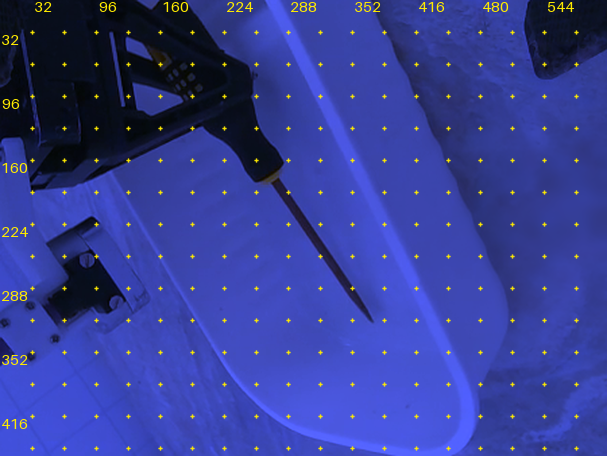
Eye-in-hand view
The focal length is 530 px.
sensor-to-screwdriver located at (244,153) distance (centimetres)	25.2
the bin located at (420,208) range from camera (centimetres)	19.2
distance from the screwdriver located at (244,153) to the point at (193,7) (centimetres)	8.4
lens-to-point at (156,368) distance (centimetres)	59.4
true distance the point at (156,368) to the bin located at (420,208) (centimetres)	48.3
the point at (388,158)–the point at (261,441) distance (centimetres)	39.5
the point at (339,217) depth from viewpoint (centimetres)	28.0
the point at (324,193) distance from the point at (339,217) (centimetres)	1.5
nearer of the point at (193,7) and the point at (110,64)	point at (110,64)
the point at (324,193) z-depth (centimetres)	27.8
